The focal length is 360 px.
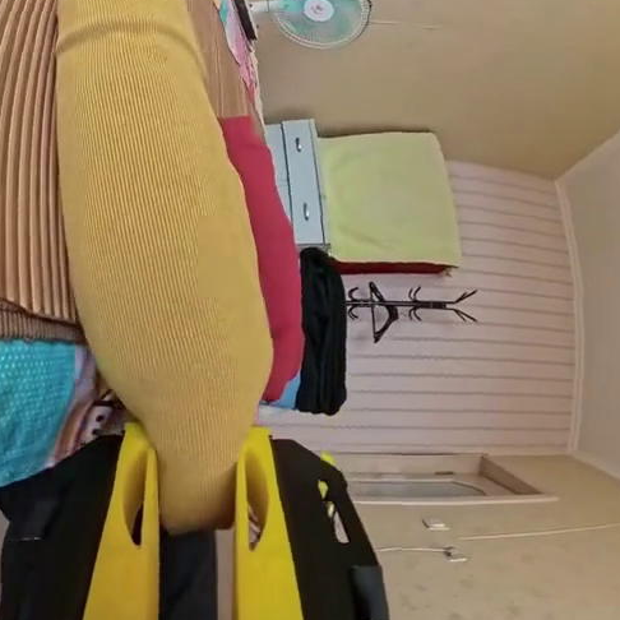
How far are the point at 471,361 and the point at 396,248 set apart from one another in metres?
1.088

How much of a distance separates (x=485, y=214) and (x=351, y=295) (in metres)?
1.435

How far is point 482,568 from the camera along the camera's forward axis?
106.1 cm

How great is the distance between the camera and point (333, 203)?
7.944 feet

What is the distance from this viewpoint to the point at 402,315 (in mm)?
2648

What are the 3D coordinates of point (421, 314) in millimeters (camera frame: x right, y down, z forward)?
(836, 1, 2749)

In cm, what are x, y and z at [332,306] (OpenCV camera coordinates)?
(4.5, -0.7, 75.3)

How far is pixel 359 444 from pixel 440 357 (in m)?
0.916

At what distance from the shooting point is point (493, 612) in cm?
78.9

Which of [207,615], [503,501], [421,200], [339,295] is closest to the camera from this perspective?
[207,615]

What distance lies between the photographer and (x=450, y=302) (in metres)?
2.754

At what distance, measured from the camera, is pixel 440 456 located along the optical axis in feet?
8.828

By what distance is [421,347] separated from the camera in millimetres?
2741

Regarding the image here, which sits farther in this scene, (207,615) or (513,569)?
(513,569)

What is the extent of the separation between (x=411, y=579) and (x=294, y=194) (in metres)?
2.081

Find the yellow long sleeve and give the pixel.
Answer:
(152, 227)

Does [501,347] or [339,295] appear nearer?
[339,295]

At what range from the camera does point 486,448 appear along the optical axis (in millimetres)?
2712
